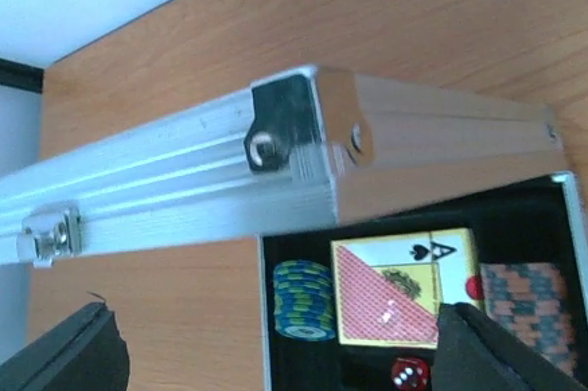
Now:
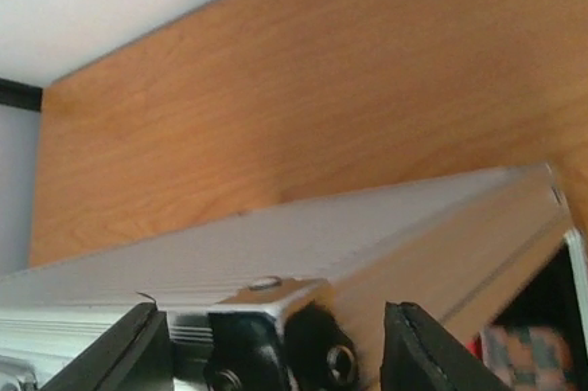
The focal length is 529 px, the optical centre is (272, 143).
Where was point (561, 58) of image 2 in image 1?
[556, 16]
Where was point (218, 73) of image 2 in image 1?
[222, 45]
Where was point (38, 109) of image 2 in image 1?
[39, 90]
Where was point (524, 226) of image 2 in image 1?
[525, 157]
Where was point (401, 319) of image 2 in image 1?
on the gripper
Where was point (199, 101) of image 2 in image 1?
[204, 73]
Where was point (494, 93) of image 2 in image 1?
[492, 52]
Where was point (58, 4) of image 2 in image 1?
out of view
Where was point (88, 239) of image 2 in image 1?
hidden
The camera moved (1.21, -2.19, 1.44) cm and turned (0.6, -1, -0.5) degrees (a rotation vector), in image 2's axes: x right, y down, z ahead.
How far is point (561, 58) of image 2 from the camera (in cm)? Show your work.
In image 1: (556, 16)
Lens distortion: small
Without the rotation = (556, 16) rotated by (-0.6, 1, 0.5) degrees = (568, 23)
Parallax in y = 23 - 58 = -35 px
Pixels from centre = 23 - 143 = -120 px
Depth = (focal length · move down - pixels from centre · move ahead) / parallax = (529 · (-2.19) - (-120) · 1.44) / (-35) = (-1158.51 - (-172.8)) / (-35) = -985.71 / (-35) = 28.2 cm
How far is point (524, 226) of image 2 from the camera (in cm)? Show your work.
In image 1: (525, 157)
Lens distortion: small
Without the rotation = (525, 157) rotated by (-0.6, 1, 0.5) degrees = (536, 165)
Parallax in y = 165 - 226 = -61 px
Pixels from centre = 165 - 143 = 22 px
Depth = (focal length · move down - pixels from centre · move ahead) / parallax = (529 · (-2.19) - 22 · 1.44) / (-61) = (-1158.51 - 31.68) / (-61) = -1190.19 / (-61) = 19.5 cm
